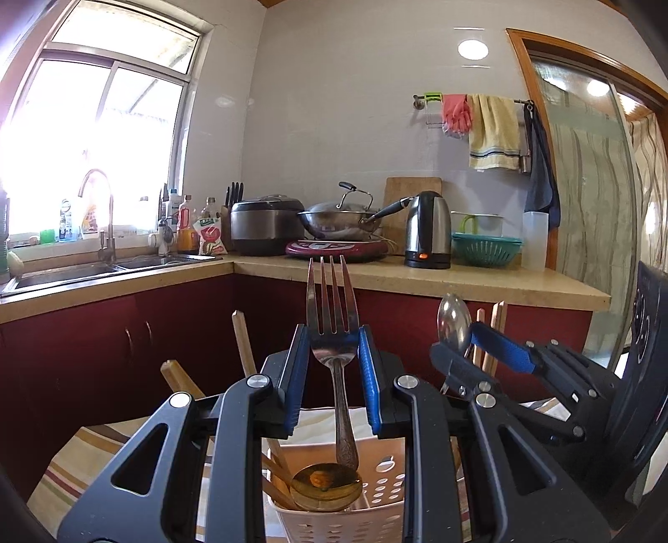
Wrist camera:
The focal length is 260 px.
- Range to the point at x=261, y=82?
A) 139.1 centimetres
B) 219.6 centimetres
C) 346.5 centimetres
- A) 139.1 centimetres
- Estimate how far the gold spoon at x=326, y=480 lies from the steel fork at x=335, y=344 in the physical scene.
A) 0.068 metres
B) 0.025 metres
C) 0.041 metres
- A) 0.068 metres
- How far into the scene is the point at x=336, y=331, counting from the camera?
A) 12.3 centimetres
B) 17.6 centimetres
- A) 12.3 centimetres
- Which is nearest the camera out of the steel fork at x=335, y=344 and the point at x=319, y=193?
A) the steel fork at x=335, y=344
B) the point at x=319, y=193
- A) the steel fork at x=335, y=344
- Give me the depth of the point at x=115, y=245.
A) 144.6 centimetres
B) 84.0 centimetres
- B) 84.0 centimetres
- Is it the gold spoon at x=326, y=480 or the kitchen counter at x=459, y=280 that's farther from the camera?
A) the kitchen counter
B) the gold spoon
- A) the kitchen counter
